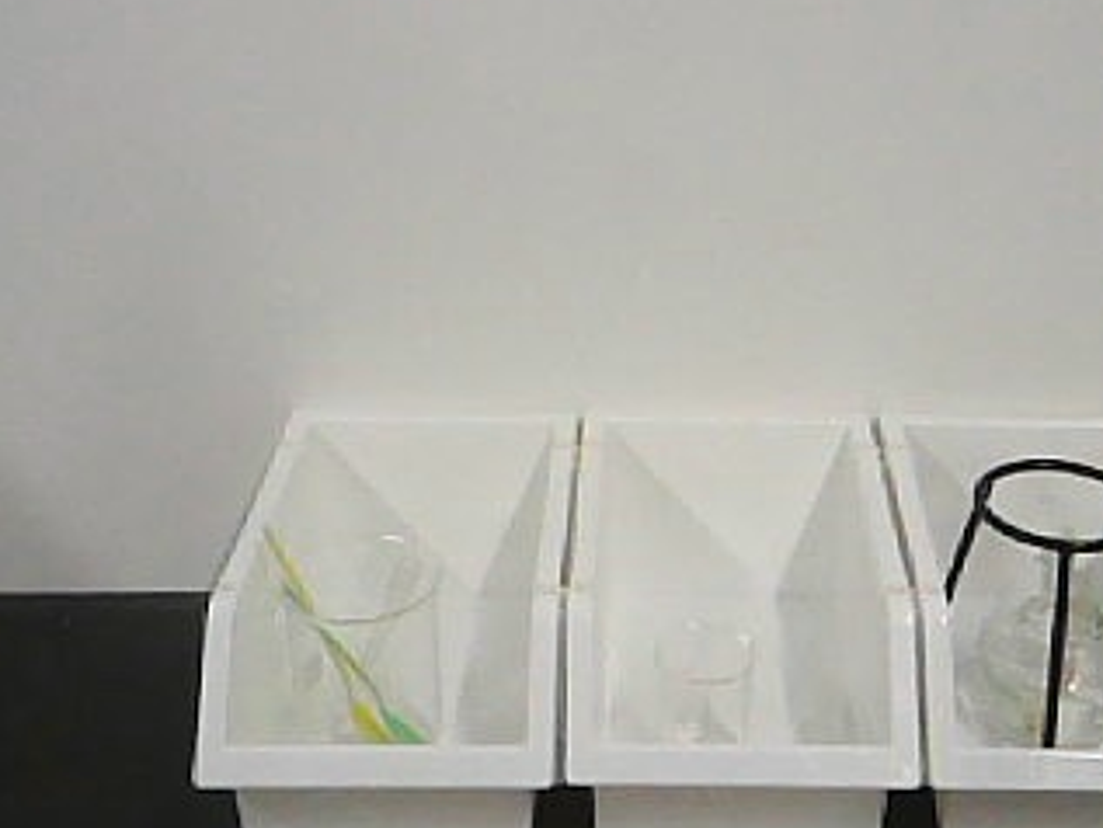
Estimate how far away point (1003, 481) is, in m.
0.916
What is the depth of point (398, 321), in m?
0.902
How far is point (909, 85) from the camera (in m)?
0.847
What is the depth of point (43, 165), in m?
0.869
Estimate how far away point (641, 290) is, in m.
0.897
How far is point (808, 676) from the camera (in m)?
0.892
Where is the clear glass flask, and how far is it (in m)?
(1010, 607), 0.949 m
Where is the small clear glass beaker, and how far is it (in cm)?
(701, 666), 88.3 cm
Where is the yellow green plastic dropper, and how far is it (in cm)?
(374, 707), 84.2 cm
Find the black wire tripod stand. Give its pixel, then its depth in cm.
(1059, 506), 92.1 cm
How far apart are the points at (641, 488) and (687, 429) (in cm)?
4.1
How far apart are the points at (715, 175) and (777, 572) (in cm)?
22.5
